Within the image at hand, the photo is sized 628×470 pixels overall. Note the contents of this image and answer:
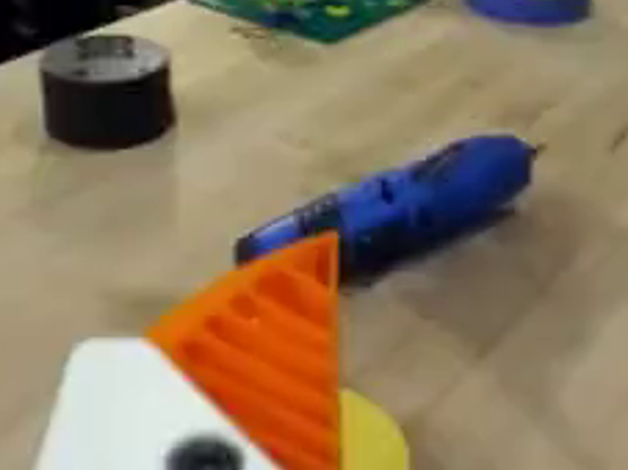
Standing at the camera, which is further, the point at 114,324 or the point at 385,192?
the point at 385,192

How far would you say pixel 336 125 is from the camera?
692 millimetres

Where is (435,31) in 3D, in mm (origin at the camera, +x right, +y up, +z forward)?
(105, 175, 859)

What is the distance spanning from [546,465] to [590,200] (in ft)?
0.80

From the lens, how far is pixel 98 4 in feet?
8.44

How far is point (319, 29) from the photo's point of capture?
843mm

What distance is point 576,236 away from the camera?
58.3 cm

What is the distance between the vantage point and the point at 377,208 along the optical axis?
0.53 m

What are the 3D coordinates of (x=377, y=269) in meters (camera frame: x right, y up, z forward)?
(0.034, -0.018, 0.543)

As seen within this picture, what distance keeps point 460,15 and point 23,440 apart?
608 millimetres

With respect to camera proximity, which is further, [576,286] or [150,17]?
[150,17]

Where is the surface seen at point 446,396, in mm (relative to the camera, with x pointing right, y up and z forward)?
(60, -73, 458)

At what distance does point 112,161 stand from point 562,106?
332 millimetres

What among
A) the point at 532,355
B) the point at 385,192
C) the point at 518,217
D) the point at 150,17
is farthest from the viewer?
the point at 150,17

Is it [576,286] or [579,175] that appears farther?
[579,175]

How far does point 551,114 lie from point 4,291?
0.41 m

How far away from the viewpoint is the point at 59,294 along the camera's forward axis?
1.670 ft

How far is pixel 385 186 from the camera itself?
53.9cm

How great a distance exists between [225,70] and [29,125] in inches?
6.38

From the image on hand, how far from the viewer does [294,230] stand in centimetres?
50.5

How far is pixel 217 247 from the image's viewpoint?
0.55 meters

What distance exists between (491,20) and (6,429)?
1.989 ft

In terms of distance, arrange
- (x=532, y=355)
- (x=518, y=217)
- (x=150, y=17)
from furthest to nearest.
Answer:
(x=150, y=17)
(x=518, y=217)
(x=532, y=355)
